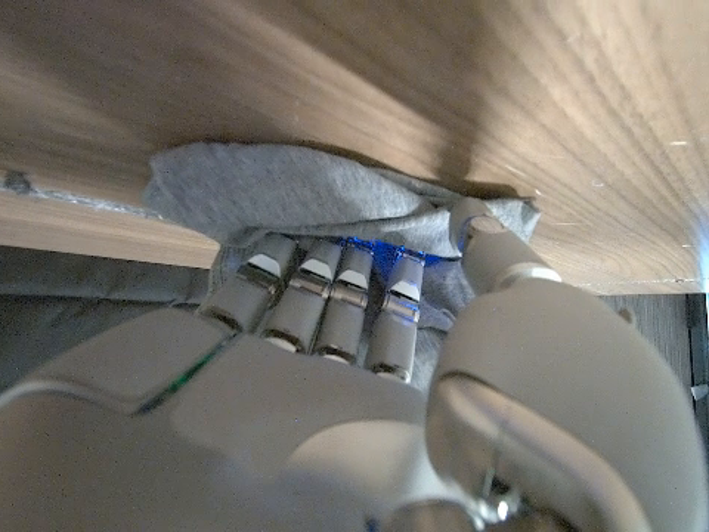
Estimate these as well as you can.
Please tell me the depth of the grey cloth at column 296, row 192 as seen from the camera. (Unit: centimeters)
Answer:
10.5 cm.
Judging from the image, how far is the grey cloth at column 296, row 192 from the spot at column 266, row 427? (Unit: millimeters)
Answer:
68 mm.
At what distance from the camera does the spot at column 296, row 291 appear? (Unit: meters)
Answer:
0.106 m.
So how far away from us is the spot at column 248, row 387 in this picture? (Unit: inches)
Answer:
2.5 in.
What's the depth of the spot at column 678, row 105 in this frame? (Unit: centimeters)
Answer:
8.0 cm.
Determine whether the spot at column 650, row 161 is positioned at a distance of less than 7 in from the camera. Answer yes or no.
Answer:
Yes.
